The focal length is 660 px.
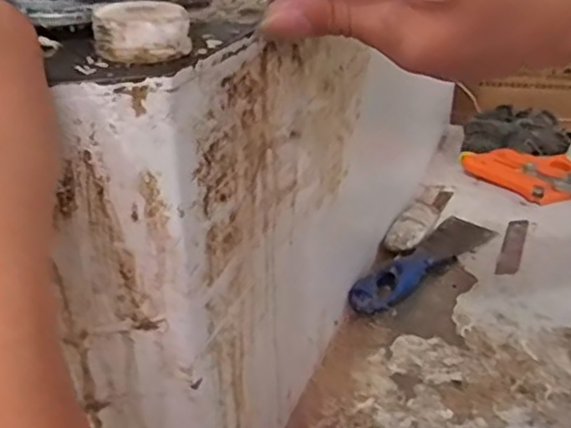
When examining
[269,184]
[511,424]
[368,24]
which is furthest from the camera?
[511,424]

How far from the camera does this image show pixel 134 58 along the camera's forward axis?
0.205 m

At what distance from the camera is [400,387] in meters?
0.425

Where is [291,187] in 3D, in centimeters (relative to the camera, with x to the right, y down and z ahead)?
(0.3, -1.3, 32.3)

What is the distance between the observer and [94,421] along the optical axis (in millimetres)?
254

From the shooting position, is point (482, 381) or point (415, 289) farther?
point (415, 289)

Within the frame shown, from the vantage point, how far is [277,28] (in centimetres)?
24.6

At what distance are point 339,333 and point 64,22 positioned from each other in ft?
1.008

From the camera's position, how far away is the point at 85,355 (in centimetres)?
23.8

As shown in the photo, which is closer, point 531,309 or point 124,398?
point 124,398

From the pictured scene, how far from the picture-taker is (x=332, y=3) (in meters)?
0.235

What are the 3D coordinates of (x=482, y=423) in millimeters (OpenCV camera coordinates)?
(120, 128, 398)

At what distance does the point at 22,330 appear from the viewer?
136mm

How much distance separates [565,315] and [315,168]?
10.11 inches

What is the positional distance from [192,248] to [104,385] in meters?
0.064

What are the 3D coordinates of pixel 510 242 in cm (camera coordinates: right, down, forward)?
(19.8, 2.5, 57.5)

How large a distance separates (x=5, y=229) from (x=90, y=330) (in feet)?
0.321

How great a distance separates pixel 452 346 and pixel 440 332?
0.019m

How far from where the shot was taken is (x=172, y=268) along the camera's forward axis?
232mm

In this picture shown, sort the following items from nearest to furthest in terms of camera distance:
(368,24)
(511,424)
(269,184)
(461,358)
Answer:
(368,24) < (269,184) < (511,424) < (461,358)

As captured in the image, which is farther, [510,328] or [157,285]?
[510,328]

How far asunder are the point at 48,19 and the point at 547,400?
360 mm

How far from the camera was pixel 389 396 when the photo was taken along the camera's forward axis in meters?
0.419
